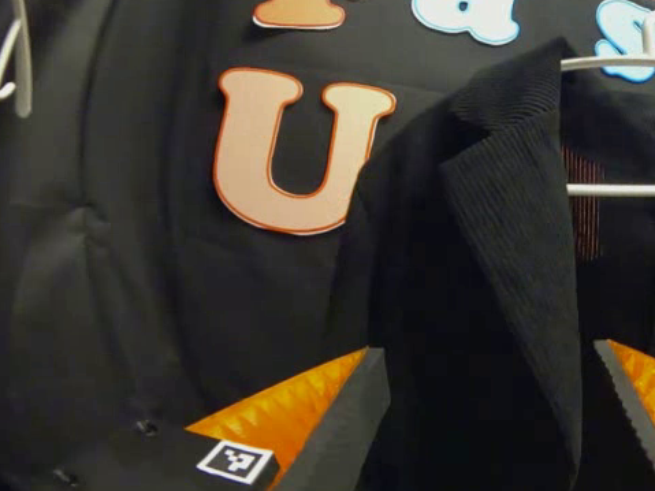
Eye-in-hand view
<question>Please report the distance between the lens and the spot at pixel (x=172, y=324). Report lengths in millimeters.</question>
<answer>The camera is 884 millimeters from the spot at pixel (x=172, y=324).</answer>
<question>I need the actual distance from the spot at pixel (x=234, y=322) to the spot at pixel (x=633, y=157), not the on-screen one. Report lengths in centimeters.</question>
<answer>It's about 77.7 centimeters.</answer>
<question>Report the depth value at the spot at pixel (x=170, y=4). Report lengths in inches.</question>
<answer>Somewhere near 29.1 inches.</answer>
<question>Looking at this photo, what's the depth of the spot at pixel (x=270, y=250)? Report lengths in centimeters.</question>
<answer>Approximately 80.9 centimeters.</answer>
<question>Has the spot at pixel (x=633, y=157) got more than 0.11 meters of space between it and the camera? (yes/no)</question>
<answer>Yes</answer>
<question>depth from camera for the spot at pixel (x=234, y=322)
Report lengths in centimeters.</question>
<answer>Its depth is about 85.6 centimeters.</answer>
